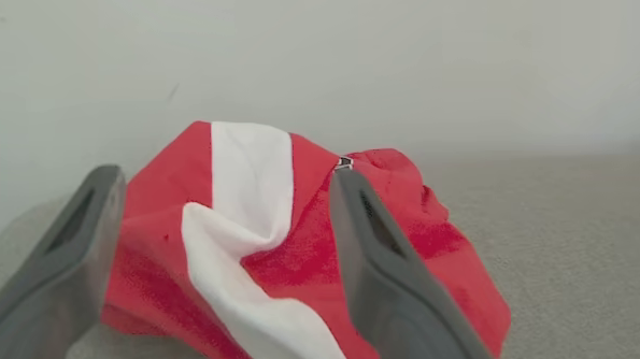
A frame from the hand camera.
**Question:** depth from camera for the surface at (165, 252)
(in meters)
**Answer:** 0.170 meters

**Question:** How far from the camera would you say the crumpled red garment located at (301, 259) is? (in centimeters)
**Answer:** 19.5 centimeters

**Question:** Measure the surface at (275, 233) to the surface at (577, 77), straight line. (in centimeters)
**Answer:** 59.1 centimeters

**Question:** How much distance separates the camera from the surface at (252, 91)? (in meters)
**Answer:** 0.494 meters

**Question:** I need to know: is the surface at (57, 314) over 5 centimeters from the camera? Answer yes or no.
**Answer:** Yes

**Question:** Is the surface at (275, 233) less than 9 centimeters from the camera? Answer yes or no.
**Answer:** No

